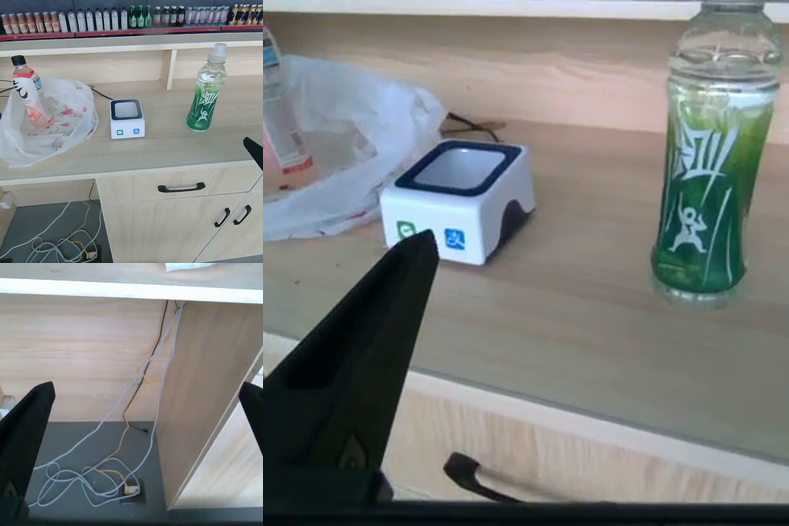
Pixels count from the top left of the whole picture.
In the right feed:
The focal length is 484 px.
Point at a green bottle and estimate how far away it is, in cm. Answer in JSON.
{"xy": [711, 191], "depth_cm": 29.5}
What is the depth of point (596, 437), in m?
0.265
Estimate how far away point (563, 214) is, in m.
0.462
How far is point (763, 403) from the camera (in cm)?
27.8
